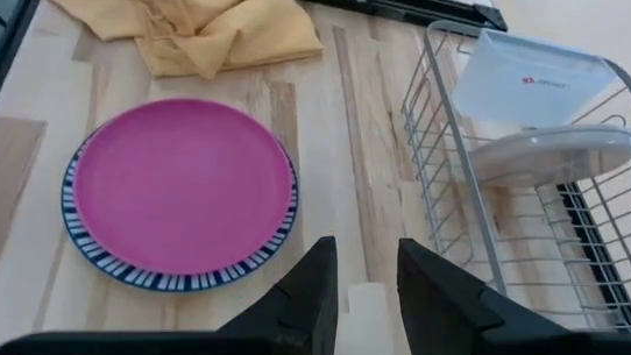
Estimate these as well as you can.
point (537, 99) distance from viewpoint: 49.8cm
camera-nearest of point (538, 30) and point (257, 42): point (257, 42)
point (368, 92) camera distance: 56.4cm
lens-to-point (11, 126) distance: 39.8cm
